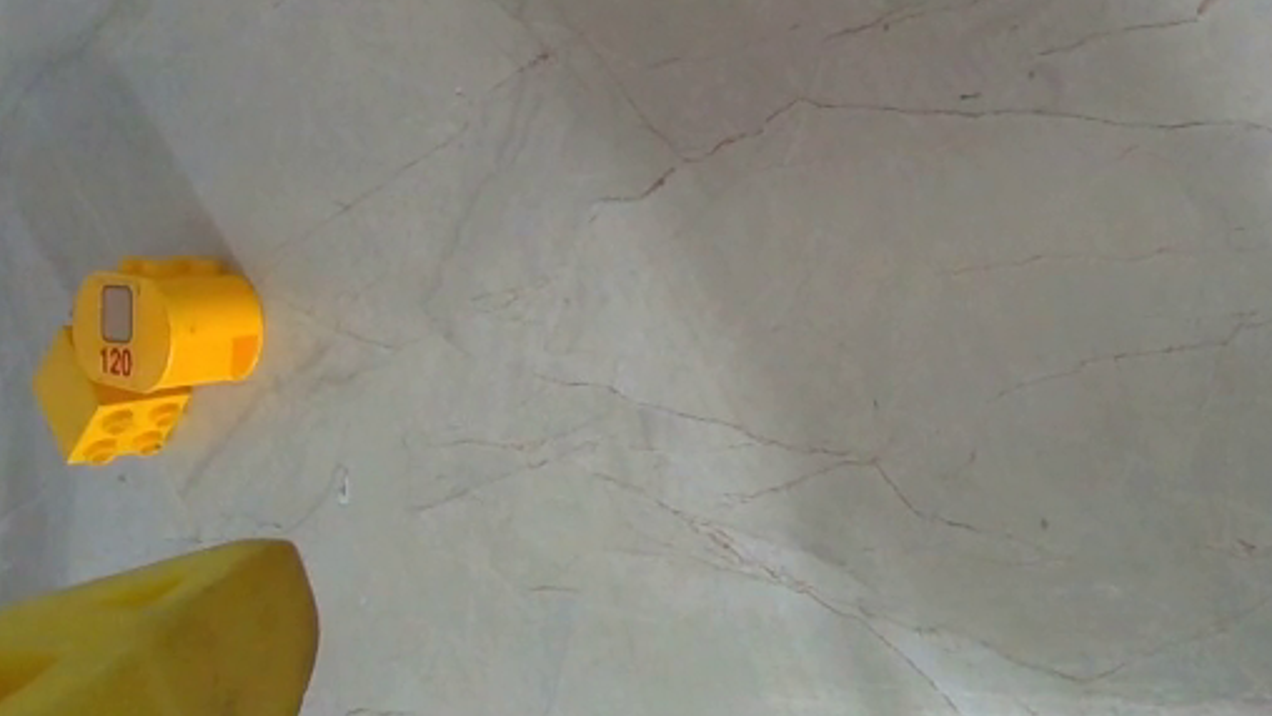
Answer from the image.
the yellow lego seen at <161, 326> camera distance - 31.7 cm
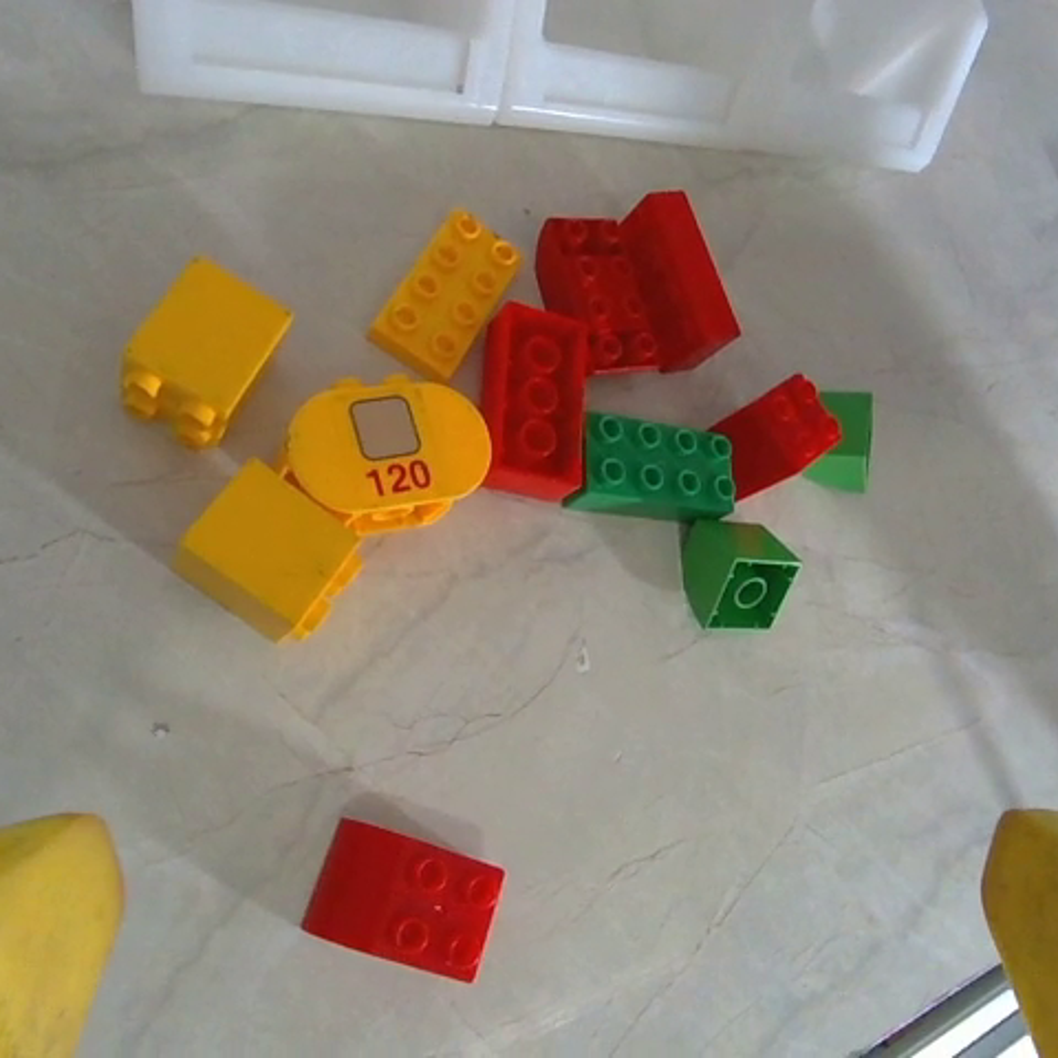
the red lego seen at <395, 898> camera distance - 23.9 cm
